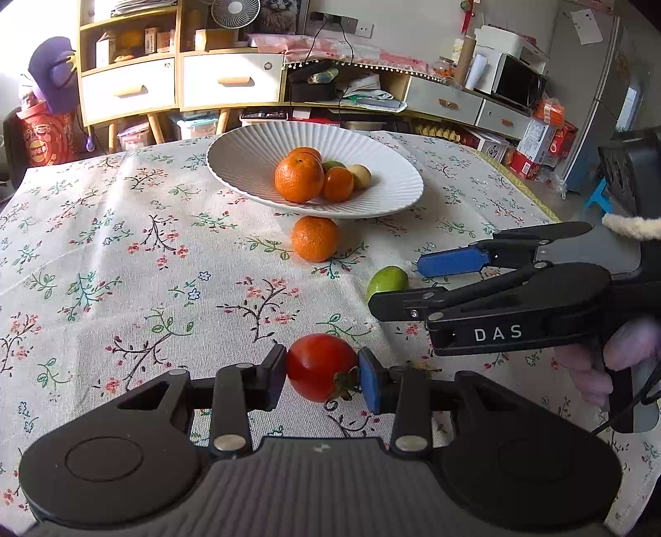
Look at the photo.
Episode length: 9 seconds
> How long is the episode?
The episode is 9 seconds long.
> Give me the range from the camera to the floral cloth located at (123, 256). Round it.
Its depth is about 8 in.
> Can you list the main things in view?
In view are a red tomato, orange citrus fruits, green limes, a white plate, a floral tablecloth, black grippers, a microwave, a small fan and cabinets with drawers.
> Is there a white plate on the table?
Yes, a white plate with ridged sides is on the table.
> If you measured from the camera, how much farther would the spot at pixel (345, 96) be than the spot at pixel (275, 259)? Round it.
32 in behind.
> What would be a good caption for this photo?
A gripper reaches toward produce on a table covered with a flower-patterned cloth.
